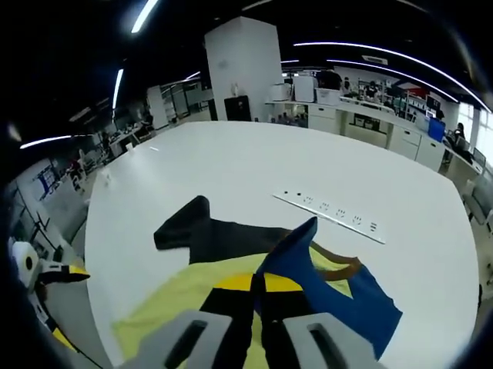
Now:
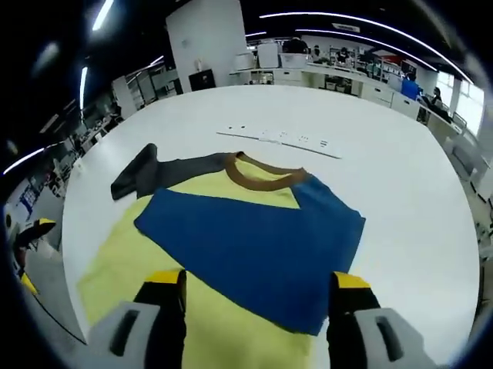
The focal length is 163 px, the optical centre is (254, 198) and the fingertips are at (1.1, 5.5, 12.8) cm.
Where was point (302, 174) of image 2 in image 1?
[357, 265]
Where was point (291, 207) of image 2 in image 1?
[346, 296]
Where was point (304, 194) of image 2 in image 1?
[357, 285]
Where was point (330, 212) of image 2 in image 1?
[373, 301]
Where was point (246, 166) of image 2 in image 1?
[312, 252]
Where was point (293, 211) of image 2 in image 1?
[347, 300]
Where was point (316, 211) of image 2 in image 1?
[365, 301]
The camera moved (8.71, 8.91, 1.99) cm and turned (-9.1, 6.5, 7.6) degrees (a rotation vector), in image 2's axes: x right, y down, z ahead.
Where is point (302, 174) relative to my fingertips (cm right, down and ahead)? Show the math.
In image 1: (357, 265)
Lens distortion: too large to triangulate
Estimated depth ≈ 23.4 cm
Right of the camera ≈ 7.2 cm
Down from the camera ≈ -3.6 cm
Offset = (right, down, depth) - fingertips = (7.2, -3.6, 23.4) - (1.1, 5.5, 12.8) = (6.1, -9.1, 10.6) cm
Would closing now pinch that exact spot? no
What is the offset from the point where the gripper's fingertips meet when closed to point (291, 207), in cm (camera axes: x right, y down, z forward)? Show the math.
In image 1: (346, 296)
Lens distortion: too large to triangulate
Estimated depth ≈ 19.9 cm
Right of the camera = (x - centre x) · depth / focal length = (291 - 254) · 19.9 / 163 = 4.5 cm
Down from the camera = (y - centre y) · depth / focal length = (207 - 198) · 19.9 / 163 = 1.1 cm
Offset = (right, down, depth) - fingertips = (4.5, 1.1, 19.9) - (1.1, 5.5, 12.8) = (3.4, -4.4, 7.1) cm
Would closing now pinch that exact spot? no
